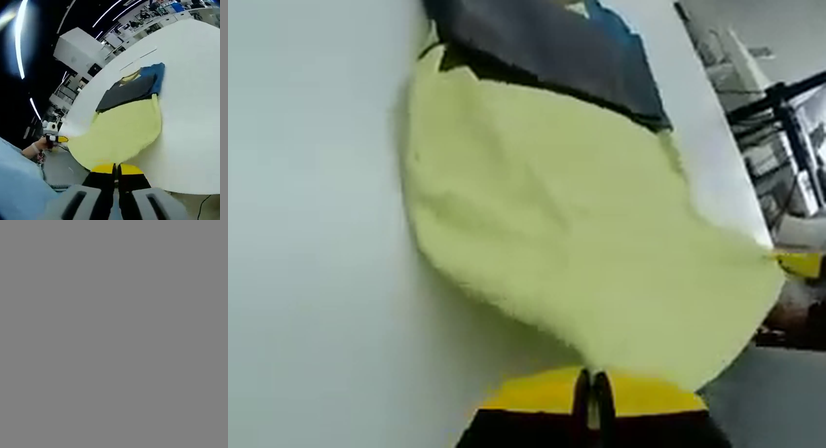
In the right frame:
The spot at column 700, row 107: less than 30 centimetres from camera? no
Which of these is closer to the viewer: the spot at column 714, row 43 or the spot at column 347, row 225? the spot at column 347, row 225
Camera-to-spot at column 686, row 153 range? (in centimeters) 50.3 centimetres
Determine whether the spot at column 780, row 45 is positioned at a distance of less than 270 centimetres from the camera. no
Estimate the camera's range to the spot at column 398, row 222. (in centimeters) 18.4 centimetres
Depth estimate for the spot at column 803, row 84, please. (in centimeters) 85.8 centimetres
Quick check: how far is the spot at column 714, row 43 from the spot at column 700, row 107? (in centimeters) 263.3 centimetres
